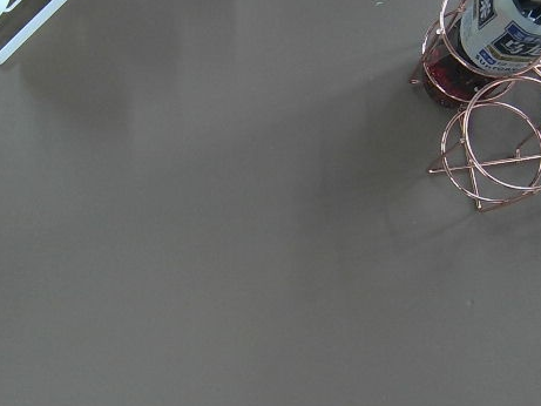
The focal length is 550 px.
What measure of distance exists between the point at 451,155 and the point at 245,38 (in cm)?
22.7

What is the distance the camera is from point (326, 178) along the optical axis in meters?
0.506

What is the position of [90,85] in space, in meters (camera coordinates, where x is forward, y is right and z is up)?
(0.528, -0.171, 0.113)

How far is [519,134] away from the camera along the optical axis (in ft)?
1.665

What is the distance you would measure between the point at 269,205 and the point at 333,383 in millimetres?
167

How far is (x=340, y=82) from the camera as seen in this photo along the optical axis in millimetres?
521

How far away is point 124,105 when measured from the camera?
1.720ft

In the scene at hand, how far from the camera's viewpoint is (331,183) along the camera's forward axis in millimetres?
505

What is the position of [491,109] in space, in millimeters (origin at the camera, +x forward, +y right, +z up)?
(512, 211, 89)

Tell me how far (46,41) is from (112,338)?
0.952 feet

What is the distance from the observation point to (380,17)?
1.740 ft

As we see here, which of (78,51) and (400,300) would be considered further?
(78,51)

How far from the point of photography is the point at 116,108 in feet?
1.719

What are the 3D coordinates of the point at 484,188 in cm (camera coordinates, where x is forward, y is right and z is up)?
(50.0, 19.9, 1.4)

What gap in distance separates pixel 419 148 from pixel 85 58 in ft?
1.087

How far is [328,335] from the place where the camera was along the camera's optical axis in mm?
484

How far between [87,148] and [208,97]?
12.2 cm

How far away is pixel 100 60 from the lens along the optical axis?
532 millimetres

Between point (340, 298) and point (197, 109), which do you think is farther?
point (197, 109)

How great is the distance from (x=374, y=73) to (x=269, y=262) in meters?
0.207

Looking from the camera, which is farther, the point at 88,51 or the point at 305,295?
the point at 88,51
